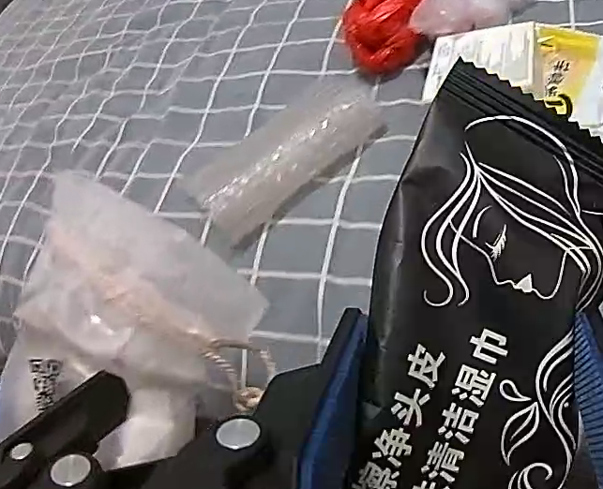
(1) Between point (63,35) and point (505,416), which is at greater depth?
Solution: point (63,35)
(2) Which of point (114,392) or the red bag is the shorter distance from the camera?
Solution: point (114,392)
